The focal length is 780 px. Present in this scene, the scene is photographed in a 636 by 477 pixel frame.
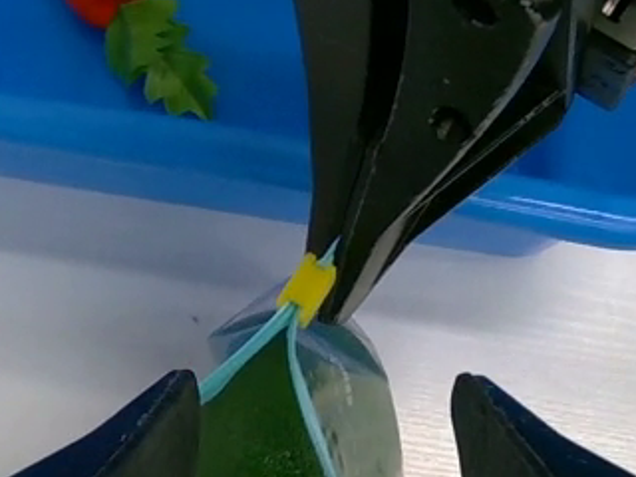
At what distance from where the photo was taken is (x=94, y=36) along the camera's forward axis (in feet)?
1.314

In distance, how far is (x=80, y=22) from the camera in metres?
0.403

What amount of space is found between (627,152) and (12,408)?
28.0 cm

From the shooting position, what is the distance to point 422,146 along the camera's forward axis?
0.480ft

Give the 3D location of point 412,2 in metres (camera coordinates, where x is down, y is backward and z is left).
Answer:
(-0.035, -0.120, -0.014)

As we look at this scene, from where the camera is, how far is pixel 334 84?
15.0 cm

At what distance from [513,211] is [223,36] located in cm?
21.5

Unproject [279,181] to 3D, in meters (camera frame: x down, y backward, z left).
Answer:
(-0.018, -0.250, 0.012)

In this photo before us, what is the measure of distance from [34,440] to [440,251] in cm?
20.3

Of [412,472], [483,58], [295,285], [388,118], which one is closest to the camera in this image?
[483,58]

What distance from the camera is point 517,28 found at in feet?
0.357

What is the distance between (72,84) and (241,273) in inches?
5.07

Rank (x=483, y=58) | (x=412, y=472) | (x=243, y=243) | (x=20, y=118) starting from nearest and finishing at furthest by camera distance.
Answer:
(x=483, y=58) → (x=20, y=118) → (x=412, y=472) → (x=243, y=243)

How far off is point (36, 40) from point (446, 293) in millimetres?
240

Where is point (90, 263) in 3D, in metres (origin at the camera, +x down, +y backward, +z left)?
(0.012, -0.367, 0.107)

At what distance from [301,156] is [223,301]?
130 millimetres

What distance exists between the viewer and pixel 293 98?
39.1cm

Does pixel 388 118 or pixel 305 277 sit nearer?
pixel 388 118

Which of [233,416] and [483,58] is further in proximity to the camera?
[233,416]

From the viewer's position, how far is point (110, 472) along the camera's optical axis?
0.314ft

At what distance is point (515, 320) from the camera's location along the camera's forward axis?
0.355 m

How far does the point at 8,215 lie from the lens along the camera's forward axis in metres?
0.376

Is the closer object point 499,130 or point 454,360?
point 499,130
